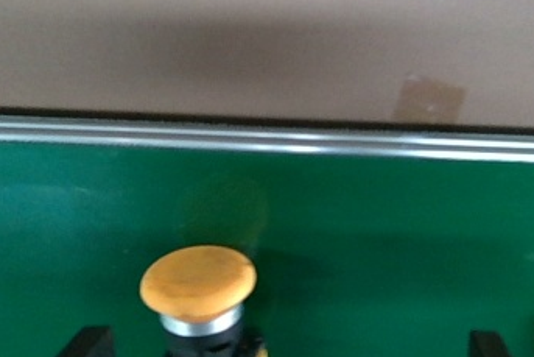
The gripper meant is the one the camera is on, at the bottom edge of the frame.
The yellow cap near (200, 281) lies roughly 6.0 cm from the fingertips.
